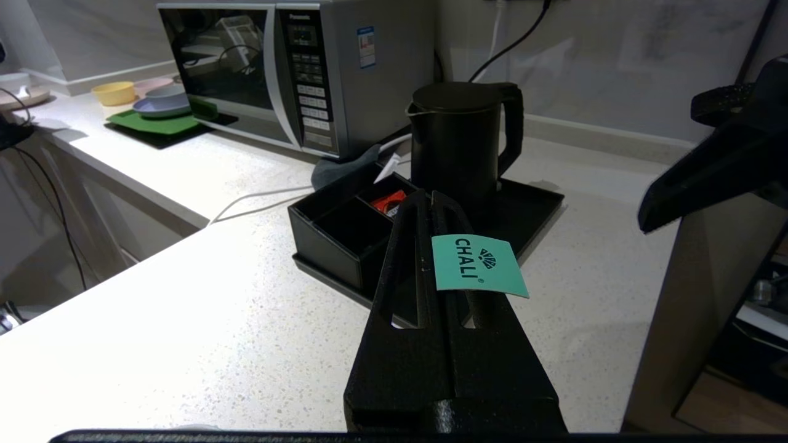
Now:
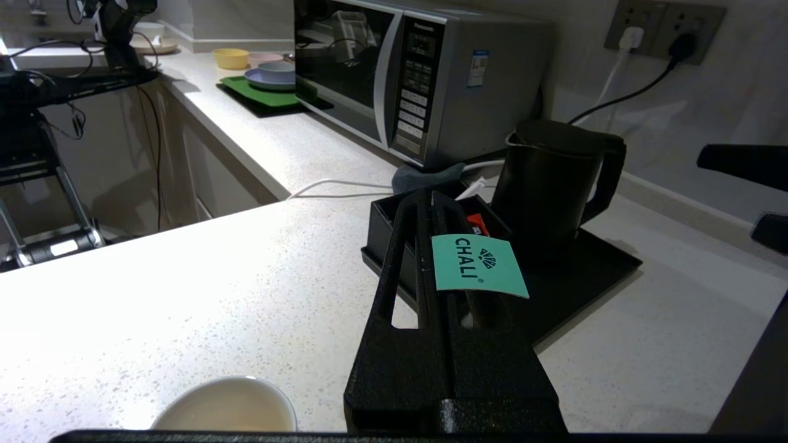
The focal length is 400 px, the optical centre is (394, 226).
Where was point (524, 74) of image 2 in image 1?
[416, 43]
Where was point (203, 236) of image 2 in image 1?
[121, 289]
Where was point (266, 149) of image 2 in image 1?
[174, 179]
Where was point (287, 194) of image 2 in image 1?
[206, 221]
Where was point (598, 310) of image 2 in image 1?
[533, 252]
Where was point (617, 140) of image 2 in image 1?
[510, 87]
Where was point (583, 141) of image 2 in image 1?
[480, 95]
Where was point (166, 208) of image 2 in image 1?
[91, 267]
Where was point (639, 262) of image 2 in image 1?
[561, 196]
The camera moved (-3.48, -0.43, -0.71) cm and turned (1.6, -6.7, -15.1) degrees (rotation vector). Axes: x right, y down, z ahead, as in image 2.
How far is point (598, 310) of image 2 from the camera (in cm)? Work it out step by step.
In image 1: (533, 252)
Lens distortion: small
Corrected for the turn = (533, 252) rotated by (-1.6, 6.7, 15.1) degrees = (574, 308)
Shift in x = 574 − 598 = -24 px
Pixels from centre = 574 − 394 = 180 px
Depth = (focal length × move right − pixels from centre × move ahead) / shift = (400 × (-3.48) − 180 × (-0.71)) / (-24) = (-1392 − (-127.8)) / (-24) = -1264.2 / (-24) = 52.7 cm
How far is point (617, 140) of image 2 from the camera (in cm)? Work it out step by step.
In image 1: (510, 87)
Lens distortion: small
Corrected for the turn = (510, 87) rotated by (-1.6, 6.7, 15.1) degrees = (594, 136)
Shift in x = 594 − 617 = -23 px
Pixels from centre = 594 − 394 = 200 px
Depth = (focal length × move right − pixels from centre × move ahead) / shift = (400 × (-3.48) − 200 × (-0.71)) / (-23) = (-1392 − (-142)) / (-23) = -1250 / (-23) = 54.3 cm
